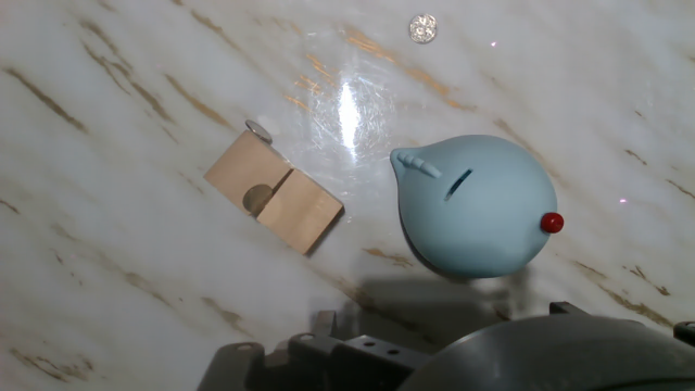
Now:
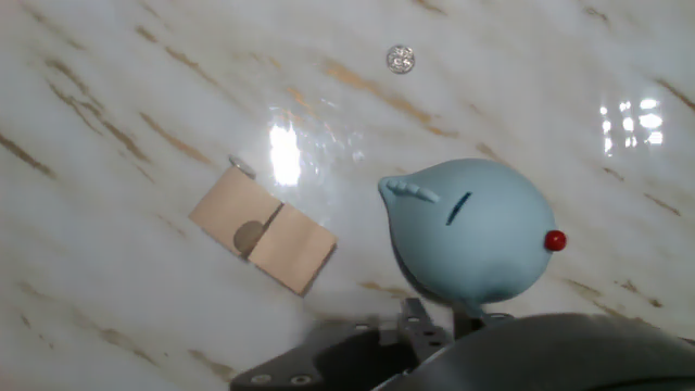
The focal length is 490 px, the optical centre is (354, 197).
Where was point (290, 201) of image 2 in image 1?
[300, 167]
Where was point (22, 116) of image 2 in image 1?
[58, 73]
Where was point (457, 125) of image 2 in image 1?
[475, 99]
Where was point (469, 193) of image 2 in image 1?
[470, 171]
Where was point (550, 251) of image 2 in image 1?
[546, 233]
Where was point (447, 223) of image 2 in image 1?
[446, 199]
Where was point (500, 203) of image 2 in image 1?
[500, 182]
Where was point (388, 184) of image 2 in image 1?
[398, 155]
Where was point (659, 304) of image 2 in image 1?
[667, 292]
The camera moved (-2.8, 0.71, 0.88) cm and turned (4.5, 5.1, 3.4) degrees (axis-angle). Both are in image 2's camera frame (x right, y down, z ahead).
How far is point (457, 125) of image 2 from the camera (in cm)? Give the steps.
Same point in image 1: (475, 99)
Lens distortion: small
With the camera's turn undone = (475, 99) rotated by (-4.5, -5.1, -3.4) degrees = (424, 134)
Disparity in x = 424 - 457 = -33 px
Pixels from centre = 424 - 354 = 70 px
Depth = (focal length * move right - pixels from centre * move ahead) / disparity = (490 * (-2.8) - 70 * 0.88) / (-33) = (-1372 - 61.6) / (-33) = -1433.6 / (-33) = 43.4 cm
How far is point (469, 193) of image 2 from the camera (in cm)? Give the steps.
Same point in image 1: (470, 171)
Lens distortion: small
With the camera's turn undone = (470, 171) rotated by (-4.5, -5.1, -3.4) degrees = (424, 204)
Disparity in x = 424 - 469 = -45 px
Pixels from centre = 424 - 354 = 70 px
Depth = (focal length * move right - pixels from centre * move ahead) / disparity = (490 * (-2.8) - 70 * 0.88) / (-45) = (-1372 - 61.6) / (-45) = -1433.6 / (-45) = 31.9 cm
